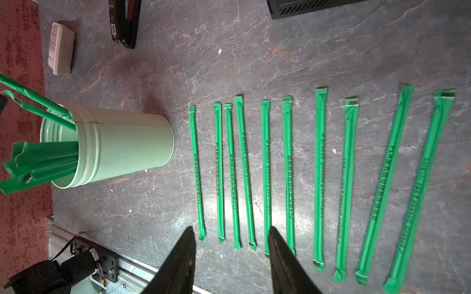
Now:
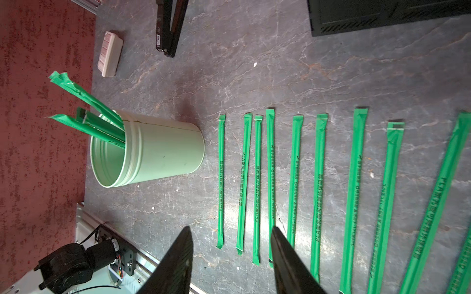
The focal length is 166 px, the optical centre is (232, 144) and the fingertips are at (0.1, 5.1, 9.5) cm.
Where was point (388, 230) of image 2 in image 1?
[350, 199]
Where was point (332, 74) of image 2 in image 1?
[293, 57]
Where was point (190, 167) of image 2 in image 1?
[158, 163]
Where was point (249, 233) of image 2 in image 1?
[229, 220]
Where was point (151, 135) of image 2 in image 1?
[111, 136]
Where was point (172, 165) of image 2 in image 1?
[136, 163]
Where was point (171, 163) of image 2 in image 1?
[135, 161]
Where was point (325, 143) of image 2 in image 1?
[291, 125]
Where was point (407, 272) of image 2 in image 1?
[367, 233]
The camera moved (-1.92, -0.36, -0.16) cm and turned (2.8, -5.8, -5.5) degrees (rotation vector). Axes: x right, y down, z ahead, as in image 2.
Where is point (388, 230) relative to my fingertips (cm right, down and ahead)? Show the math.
Same point in image 1: (350, 199)
Lens distortion: small
Without the rotation = (350, 199) rotated by (-2.8, 5.8, 5.5) degrees = (373, 226)
Shift in x = 373 − 388 = -15 px
Pixels from centre = 373 − 232 = 141 px
Depth = (focal length × move right − pixels from centre × move ahead) / shift = (166 × (-1.92) − 141 × (-0.16)) / (-15) = (-318.72 − (-22.56)) / (-15) = -296.16 / (-15) = 19.7 cm
Right of the camera ≈ 18.7 cm
Down from the camera ≈ 9.6 cm
From the fingertips = (right, down, depth) − fingertips = (18.7, 9.6, 19.7) − (0.1, 5.1, 9.5) = (18.6, 4.5, 10.2) cm
Between the fingers? no
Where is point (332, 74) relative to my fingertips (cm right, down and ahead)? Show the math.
Same point in image 1: (293, 57)
Lens distortion: small
Without the rotation = (293, 57) rotated by (-2.8, 5.8, 5.5) degrees = (319, 71)
Shift in x = 319 − 332 = -13 px
Pixels from centre = 319 − 232 = 87 px
Depth = (focal length × move right − pixels from centre × move ahead) / shift = (166 × (-1.92) − 87 × (-0.16)) / (-13) = (-318.72 − (-13.92)) / (-13) = -304.8 / (-13) = 23.4 cm
Right of the camera ≈ 14.1 cm
Down from the camera ≈ -9.2 cm
From the fingertips = (right, down, depth) − fingertips = (14.1, -9.2, 23.4) − (0.1, 5.1, 9.5) = (14.0, -14.3, 13.9) cm
Between the fingers? no
